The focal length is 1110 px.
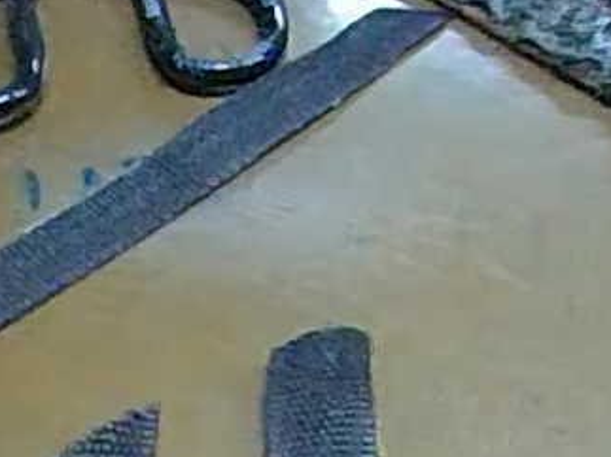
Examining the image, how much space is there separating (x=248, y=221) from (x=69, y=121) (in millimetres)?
75

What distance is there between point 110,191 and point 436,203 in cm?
9.6

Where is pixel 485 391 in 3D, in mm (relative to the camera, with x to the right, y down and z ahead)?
(43, 40, 271)

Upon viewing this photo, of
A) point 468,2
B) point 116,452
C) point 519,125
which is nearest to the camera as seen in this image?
point 116,452

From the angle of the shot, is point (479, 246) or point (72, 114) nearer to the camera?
point (479, 246)

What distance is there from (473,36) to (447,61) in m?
0.017

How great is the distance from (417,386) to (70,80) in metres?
0.168

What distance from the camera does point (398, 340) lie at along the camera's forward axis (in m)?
0.286

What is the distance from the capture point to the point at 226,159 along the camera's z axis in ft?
1.091

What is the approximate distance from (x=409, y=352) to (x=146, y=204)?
93 mm

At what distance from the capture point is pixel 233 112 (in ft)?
1.135

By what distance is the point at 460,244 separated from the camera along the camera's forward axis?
313 millimetres

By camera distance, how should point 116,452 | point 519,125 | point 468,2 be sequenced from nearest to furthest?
point 116,452 < point 519,125 < point 468,2

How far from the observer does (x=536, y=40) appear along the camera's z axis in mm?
381

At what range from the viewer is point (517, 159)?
33.9 cm

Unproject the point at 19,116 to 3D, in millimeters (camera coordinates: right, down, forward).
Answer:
(-91, -36, 352)

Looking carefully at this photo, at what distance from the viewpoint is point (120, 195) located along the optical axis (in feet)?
1.075

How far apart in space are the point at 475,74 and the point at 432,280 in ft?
0.331

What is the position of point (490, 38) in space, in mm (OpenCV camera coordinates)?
(64, -66, 389)

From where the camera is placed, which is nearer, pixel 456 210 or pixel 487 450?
pixel 487 450

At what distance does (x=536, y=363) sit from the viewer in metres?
0.276

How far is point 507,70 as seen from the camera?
0.376m
